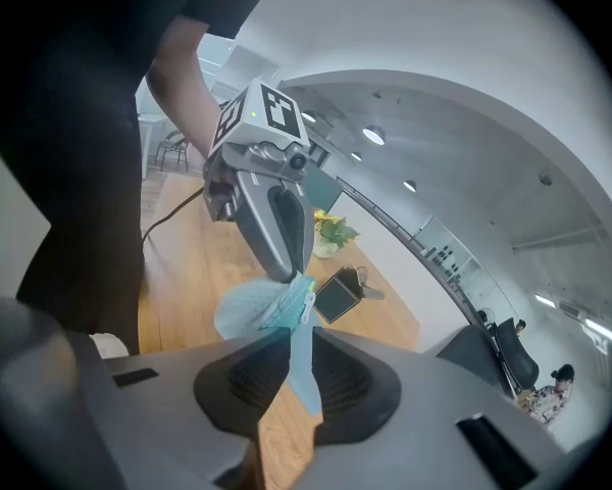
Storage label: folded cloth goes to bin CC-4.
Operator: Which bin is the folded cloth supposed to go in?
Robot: The folded cloth goes in bin CC-4.
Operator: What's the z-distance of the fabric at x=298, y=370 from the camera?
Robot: Approx. 0.24 metres.
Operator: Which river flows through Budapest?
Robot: The Danube
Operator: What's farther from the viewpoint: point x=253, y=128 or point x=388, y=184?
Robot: Point x=388, y=184.
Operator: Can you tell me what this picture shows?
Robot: A fisheye view shows grippers at work over a wooden table with a light blue cloth, with a person in dark clothing standing alongside.
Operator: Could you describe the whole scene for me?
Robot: A gripper with a black-and-white marker cube on top is holding part of a light blue cloth over a wooden table, where a plant with yellow and green colours and a dark box-like object also sit. A person in dark clothes stands on the left, and another person is visible at the far right. The room is bright, with white walls and ceiling lights.
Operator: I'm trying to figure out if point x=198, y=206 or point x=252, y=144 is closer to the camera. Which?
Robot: Point x=252, y=144.
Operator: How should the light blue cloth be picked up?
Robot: Pinch it gently by a loose edge and lift slowly so it doesn't snag or bunch up.
